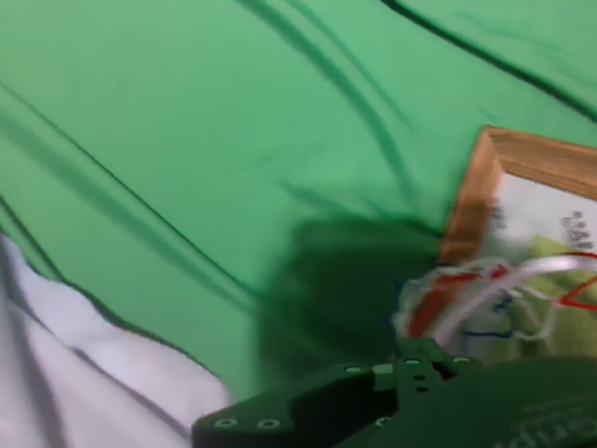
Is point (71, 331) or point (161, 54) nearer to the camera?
point (161, 54)

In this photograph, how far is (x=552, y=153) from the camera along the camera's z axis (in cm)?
36.1

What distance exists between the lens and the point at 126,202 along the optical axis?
1.385ft

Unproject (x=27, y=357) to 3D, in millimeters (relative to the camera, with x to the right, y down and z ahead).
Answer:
(-197, 98, 421)

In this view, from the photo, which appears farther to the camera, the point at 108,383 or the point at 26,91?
the point at 108,383

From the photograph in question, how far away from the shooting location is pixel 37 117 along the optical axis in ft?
1.338

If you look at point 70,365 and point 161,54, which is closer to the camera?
point 161,54

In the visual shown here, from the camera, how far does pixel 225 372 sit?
454 mm

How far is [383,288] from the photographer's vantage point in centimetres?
44.7

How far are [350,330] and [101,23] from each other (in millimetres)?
291

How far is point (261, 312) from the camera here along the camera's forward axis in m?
0.445

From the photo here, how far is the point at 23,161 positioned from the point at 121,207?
0.074 meters

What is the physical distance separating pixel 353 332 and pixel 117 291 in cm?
18.7

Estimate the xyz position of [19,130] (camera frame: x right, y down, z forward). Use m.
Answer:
(-0.197, -0.066, 0.409)

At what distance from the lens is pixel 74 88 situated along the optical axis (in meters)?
0.405

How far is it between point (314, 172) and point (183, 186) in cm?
9.8

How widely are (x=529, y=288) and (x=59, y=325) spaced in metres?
0.335

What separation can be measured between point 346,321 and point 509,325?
13.4 cm

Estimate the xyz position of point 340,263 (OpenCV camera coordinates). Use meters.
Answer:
(0.033, 0.031, 0.440)

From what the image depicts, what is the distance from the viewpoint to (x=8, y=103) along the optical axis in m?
0.405

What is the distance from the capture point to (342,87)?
41.2 centimetres
